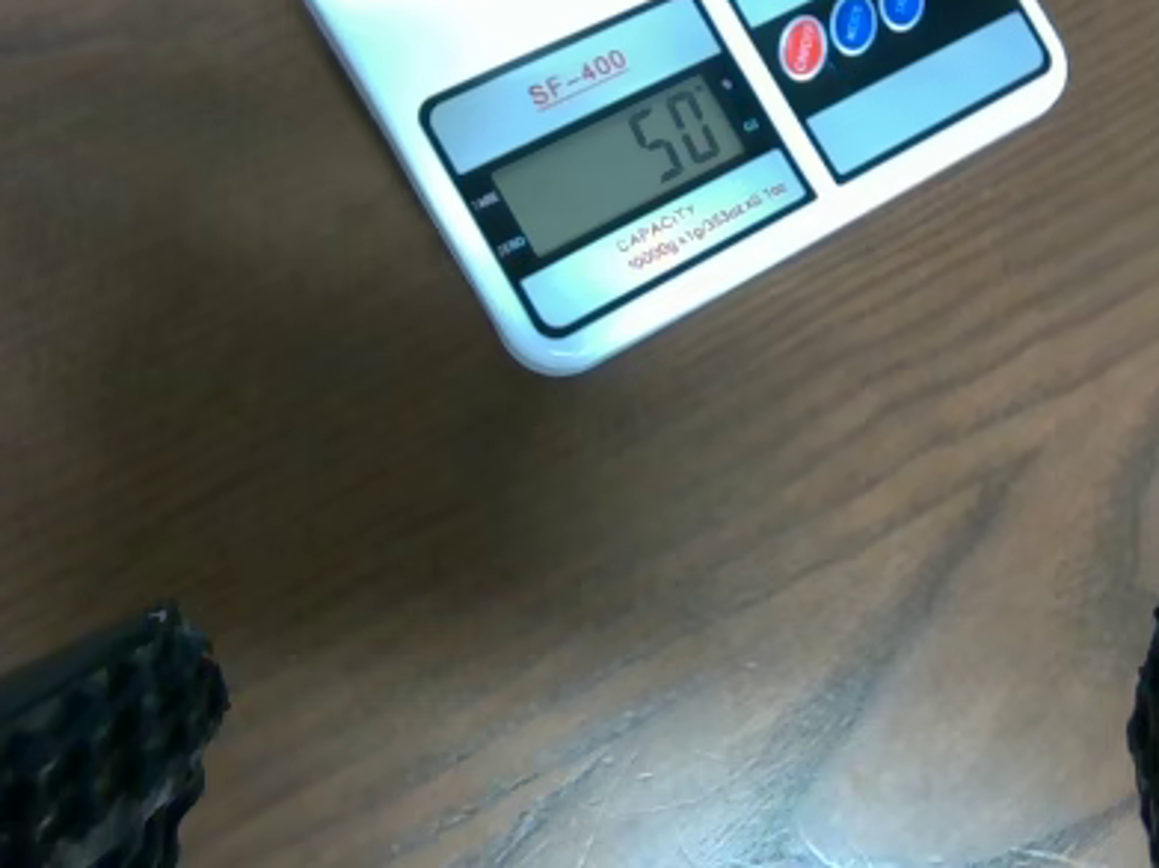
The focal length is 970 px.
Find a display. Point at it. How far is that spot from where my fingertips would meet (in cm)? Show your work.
Where the fingertips would meet: at (674, 677), depth ≈ 9.5 cm
Display: at (665, 140), depth ≈ 20.4 cm
Ahead = object depth - fingertip depth = 20.4 - 9.5 = 10.9 cm
Right of the fingertips ≈ -0.3 cm
Down from the fingertips ≈ -7.5 cm
Distance = sqrt(ahead^2 + right^2 + down^2) = sqrt(10.9^2 + (-0.3)^2 + (-7.5)^2) = 13.2 cm
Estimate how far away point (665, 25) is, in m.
0.209
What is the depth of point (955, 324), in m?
0.222
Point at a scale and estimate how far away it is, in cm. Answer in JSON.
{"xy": [686, 25], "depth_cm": 21.0}
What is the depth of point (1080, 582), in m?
0.210
